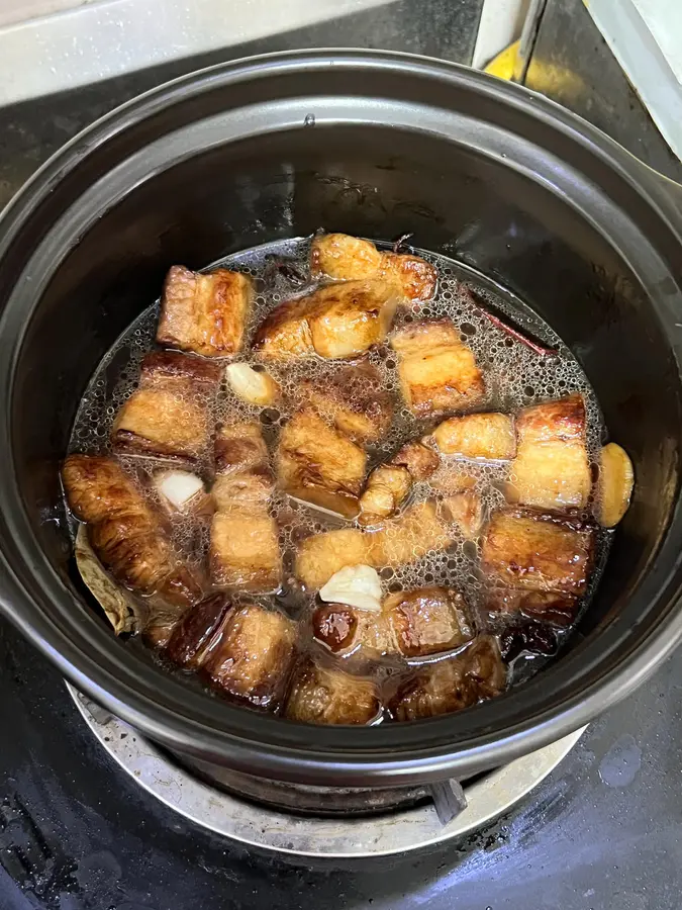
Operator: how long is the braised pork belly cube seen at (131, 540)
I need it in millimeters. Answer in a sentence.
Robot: The span of the braised pork belly cube seen at (131, 540) along its longest direction is 60 millimetres.
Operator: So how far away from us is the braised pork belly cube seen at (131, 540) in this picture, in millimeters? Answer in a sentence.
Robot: The camera is separated from the braised pork belly cube seen at (131, 540) by 327 millimetres.
